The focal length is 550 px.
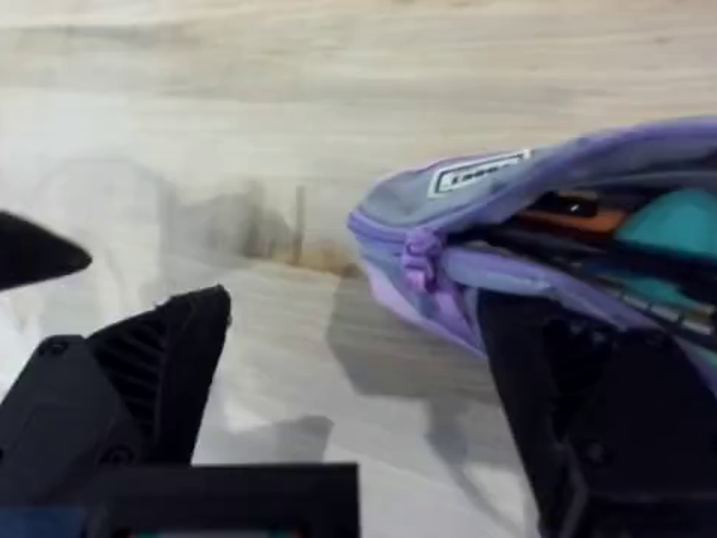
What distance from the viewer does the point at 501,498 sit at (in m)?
0.27

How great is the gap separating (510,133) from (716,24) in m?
0.09

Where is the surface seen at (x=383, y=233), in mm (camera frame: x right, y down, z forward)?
(10, -14, 218)

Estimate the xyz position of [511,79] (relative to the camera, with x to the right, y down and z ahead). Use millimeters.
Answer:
(72, -90, 258)

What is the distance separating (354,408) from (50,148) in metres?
0.30

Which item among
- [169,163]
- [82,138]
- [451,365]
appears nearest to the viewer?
[451,365]

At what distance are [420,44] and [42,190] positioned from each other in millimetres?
300

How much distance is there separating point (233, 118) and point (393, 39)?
0.11 metres

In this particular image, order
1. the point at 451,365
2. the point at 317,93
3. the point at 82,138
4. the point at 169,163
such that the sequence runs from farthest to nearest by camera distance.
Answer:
the point at 82,138, the point at 169,163, the point at 317,93, the point at 451,365

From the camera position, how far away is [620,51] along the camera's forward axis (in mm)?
239

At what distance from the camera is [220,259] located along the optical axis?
0.34 meters

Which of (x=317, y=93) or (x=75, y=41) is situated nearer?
(x=317, y=93)

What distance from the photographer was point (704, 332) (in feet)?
0.66

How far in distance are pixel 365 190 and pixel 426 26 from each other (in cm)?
8.8

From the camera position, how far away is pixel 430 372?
279 mm

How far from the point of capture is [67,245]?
0.19 meters

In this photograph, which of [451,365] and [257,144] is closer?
[451,365]

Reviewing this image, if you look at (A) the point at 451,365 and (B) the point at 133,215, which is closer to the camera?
(A) the point at 451,365

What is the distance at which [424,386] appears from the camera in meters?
0.28

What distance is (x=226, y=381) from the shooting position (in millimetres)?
334

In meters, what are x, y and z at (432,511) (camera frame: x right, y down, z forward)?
(0.037, 0.124, 0.280)

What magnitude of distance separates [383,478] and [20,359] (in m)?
0.30

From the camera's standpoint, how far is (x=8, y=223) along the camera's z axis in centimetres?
18.1
